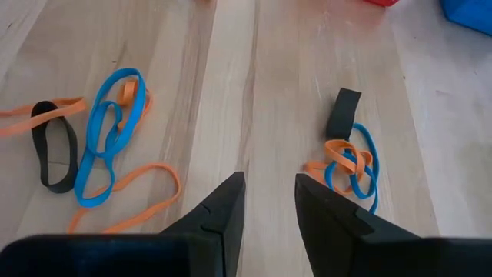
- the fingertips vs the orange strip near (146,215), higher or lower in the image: higher
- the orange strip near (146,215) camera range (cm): 16.9
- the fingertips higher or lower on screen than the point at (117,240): higher
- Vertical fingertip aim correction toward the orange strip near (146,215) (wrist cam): down
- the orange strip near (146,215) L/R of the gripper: left
